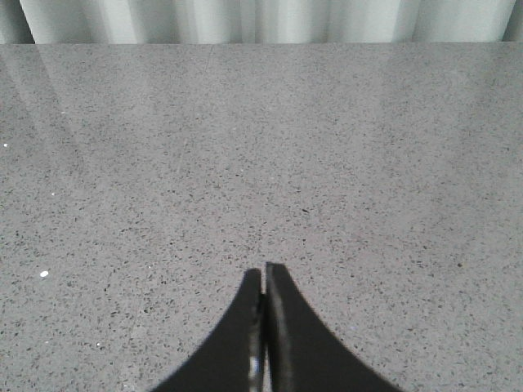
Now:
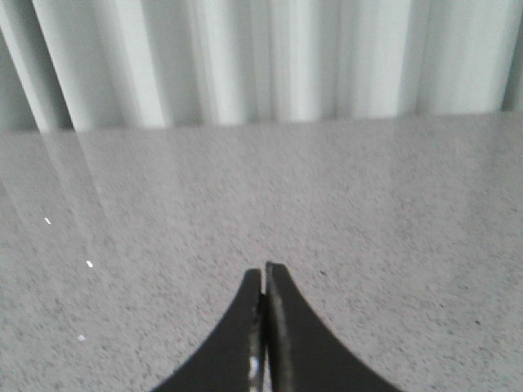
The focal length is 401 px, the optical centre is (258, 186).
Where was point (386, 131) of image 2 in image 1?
[379, 59]
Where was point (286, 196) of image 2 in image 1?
[269, 127]
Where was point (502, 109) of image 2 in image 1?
[504, 39]
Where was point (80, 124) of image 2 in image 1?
[41, 36]
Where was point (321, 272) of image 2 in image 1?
[303, 210]
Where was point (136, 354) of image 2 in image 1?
[104, 292]
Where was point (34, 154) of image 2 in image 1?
out of view
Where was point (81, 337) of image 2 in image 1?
[44, 273]
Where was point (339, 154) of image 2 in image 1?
[328, 82]
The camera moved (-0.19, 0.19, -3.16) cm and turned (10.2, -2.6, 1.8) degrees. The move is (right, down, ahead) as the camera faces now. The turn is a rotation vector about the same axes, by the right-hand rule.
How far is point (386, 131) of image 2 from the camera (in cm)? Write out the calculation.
Match in image 1: (379, 59)
Lens distortion: small
With the camera's turn undone = (379, 59) rotated by (-10.2, 2.6, -1.8) degrees = (391, 129)
Parallax in x = 391 - 386 = 5 px, too small to triangulate
Depth ≈ 62.8 cm
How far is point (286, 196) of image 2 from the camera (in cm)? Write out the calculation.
Match in image 1: (269, 127)
Lens distortion: small
With the camera's turn undone = (269, 127) rotated by (-10.2, 2.6, -1.8) degrees = (286, 198)
Parallax in y = 198 - 196 = 2 px, too small to triangulate
Depth ≈ 48.8 cm
